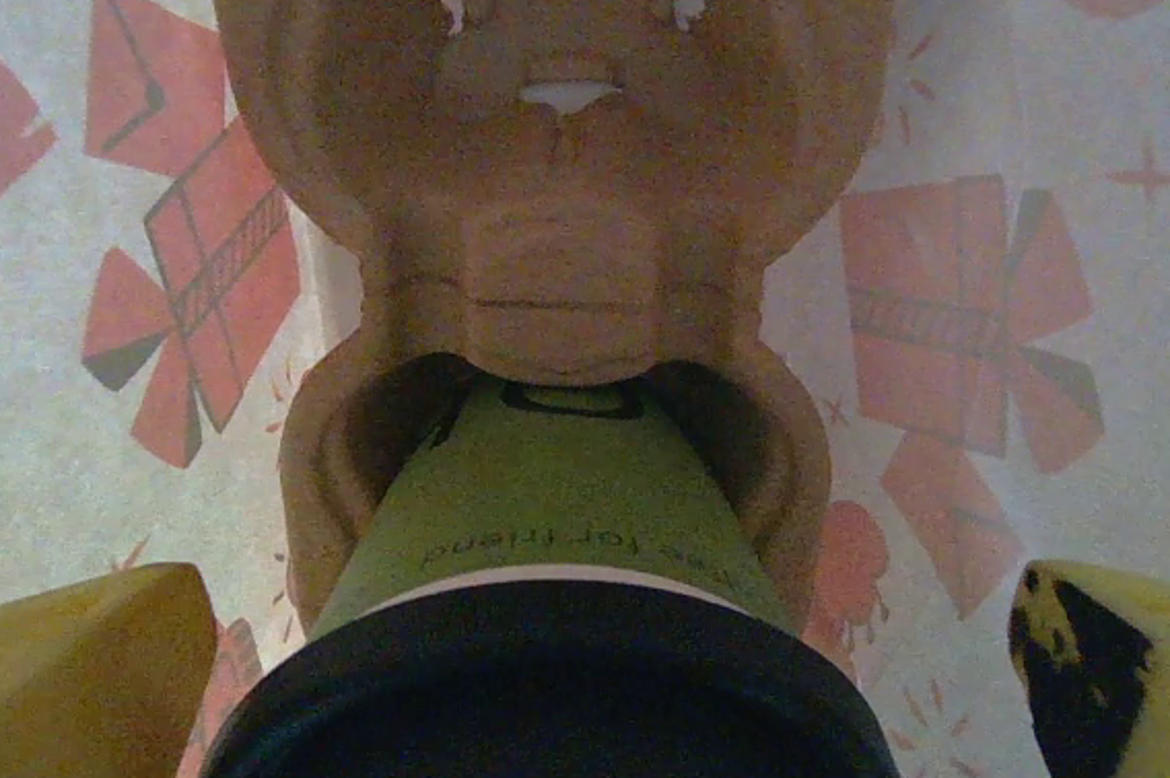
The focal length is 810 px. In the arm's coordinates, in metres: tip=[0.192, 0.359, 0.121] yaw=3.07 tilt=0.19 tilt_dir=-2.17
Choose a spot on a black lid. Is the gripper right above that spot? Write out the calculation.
Black lid: at (534, 684)
Going straight down, the gripper lands at: (609, 606)
Error right in the picture ≈ -0.008 m
Error up in the picture ≈ 0.005 m, after correcting for the viewing angle (in raw pixels, the point is below the landing spot)
Picture right, in the arm's axes = (cos(yaw), sin(yaw)) = (cos(3.07), sin(3.07)) = (-0.997, 0.072)
Picture up, in the arm's axes = (-sin(yaw), cos(yaw)) = (-0.072, -0.997)
Move = error right × picture right + error up × picture up = -0.008 × (-0.997, 0.072) + 0.005 × (-0.072, -0.997) = (0.008, -0.006) m
New position = tip + move = (0.192, 0.359) + (0.008, -0.006) = (0.200, 0.353) m
Length of the move = √(0.008² + (-0.006)²) = 0.010 m
Lined up (within 0.02 m)? 0.010 < 0.02, so yes
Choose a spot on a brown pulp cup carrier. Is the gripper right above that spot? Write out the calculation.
Brown pulp cup carrier: at (594, 245)
Going straight down, the gripper lands at: (609, 606)
Error right in the picture ≈ 0.004 m
Error up in the picture ≈ 0.030 m
Picture right, in the arm's axes = (cos(yaw), sin(yaw)) = (cos(3.07), sin(3.07)) = (-0.997, 0.072)
Picture up, in the arm's axes = (-sin(yaw), cos(yaw)) = (-0.072, -0.997)
Move = error right × picture right + error up × picture up = 0.004 × (-0.997, 0.072) + 0.030 × (-0.072, -0.997) = (-0.006, -0.030) m
New position = tip + move = (0.192, 0.359) + (-0.006, -0.030) = (0.186, 0.329) m
Length of the move = √((-0.006)² + (-0.030)²) = 0.031 m
Lined up (within 0.02 m)? 0.031 ≥ 0.02, so no
